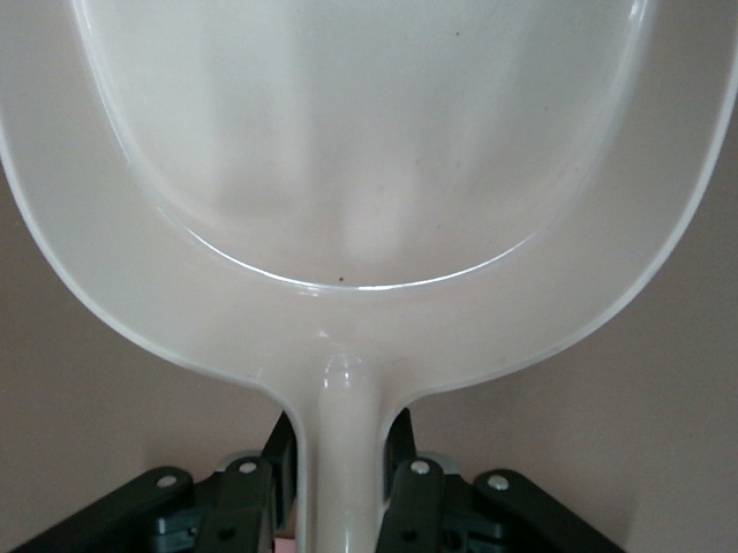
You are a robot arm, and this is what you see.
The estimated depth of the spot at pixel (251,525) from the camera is three inches.
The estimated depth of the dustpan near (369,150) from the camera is seven inches.
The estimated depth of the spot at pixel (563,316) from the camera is five inches.
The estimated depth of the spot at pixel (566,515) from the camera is four inches.
